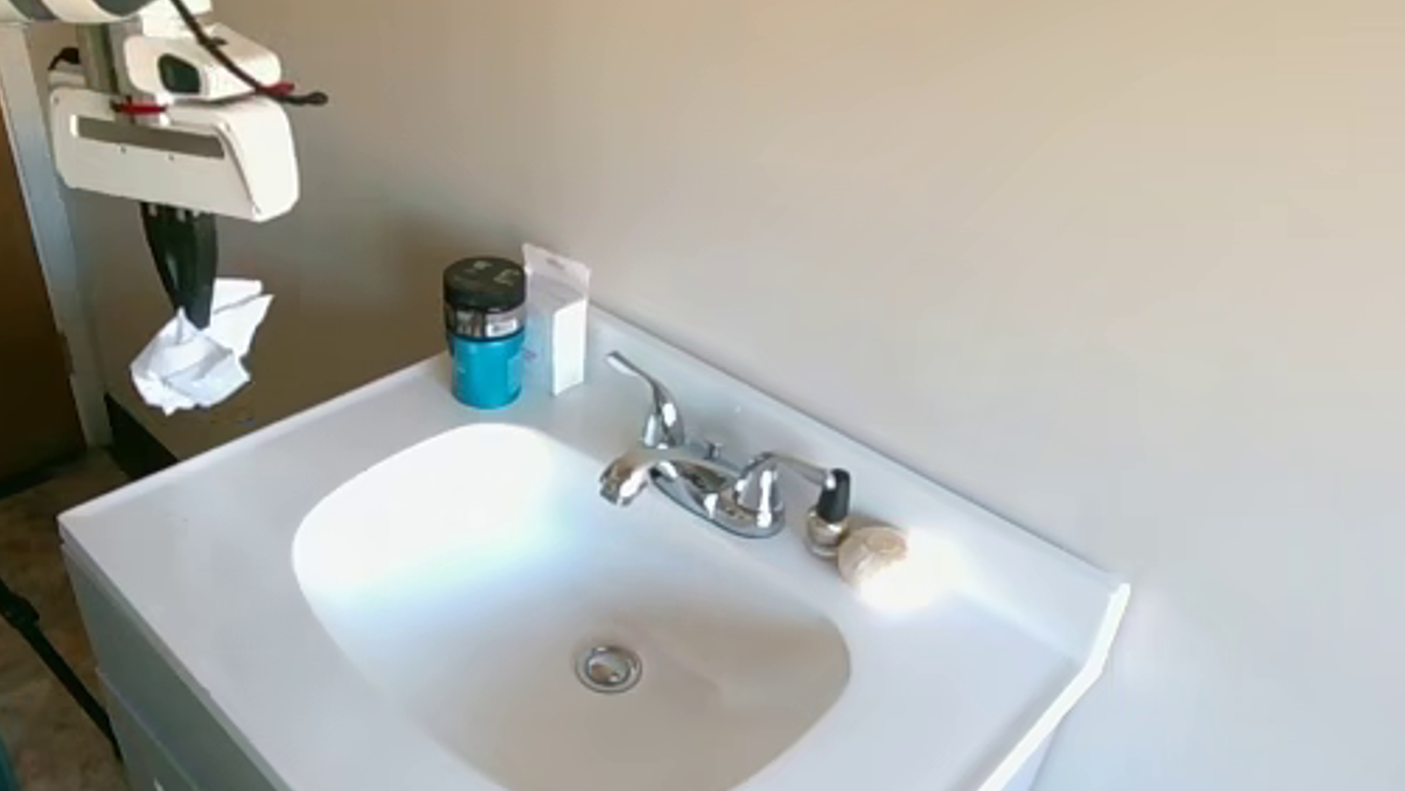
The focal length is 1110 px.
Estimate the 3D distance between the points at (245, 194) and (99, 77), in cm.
11.5
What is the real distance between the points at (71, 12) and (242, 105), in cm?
11.5
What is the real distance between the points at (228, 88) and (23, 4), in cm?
12.0
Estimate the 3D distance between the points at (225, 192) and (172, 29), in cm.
10.3
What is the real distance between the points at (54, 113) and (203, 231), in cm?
13.3
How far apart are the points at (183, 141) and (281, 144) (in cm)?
6.7
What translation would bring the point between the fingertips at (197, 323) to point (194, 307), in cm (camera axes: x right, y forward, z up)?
0.5, -2.1, 1.0
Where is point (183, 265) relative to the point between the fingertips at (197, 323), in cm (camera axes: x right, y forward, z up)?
0.2, -3.5, 3.8
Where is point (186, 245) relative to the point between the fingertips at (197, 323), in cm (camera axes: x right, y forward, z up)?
0.7, -4.5, 5.1
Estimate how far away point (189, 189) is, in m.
0.74
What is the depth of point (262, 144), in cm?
70.6
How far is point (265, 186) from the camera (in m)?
0.71
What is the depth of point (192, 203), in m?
0.74
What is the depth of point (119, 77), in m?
0.70
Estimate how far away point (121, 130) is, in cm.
75.4
